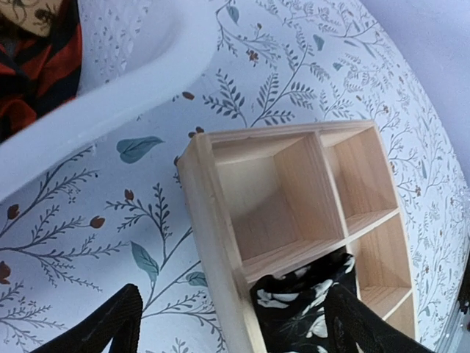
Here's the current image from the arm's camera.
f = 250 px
What direction, left or right, puts the gripper in line with the wooden divided box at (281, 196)?
Right, no doubt.
How far ahead of the fingertips is the wooden divided box, measured along the gripper's pointing direction, in centimetres?
Approx. 10.6 cm.
How much do I need to move up or down, in my own frame, to center the gripper on the cloth at (40, 77), in centimetres?
Estimate: 9.1 cm up.
Find the left/right offset of the cloth at (40, 77) relative to the tips of the gripper. Use centimetres.
Estimate: 13.5 cm left.
Depth reading at the cloth at (40, 77), in centimetres?
The cloth at (40, 77) sits about 13.0 cm away.
